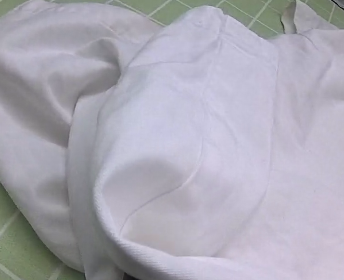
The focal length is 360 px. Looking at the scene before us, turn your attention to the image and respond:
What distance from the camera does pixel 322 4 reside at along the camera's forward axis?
453mm

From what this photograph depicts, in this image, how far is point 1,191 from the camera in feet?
0.624

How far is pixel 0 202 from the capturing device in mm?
187

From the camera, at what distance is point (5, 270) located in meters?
0.167

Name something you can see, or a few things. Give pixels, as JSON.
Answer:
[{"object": "white garment", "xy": [264, 149]}]

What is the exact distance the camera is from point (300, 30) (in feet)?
1.228
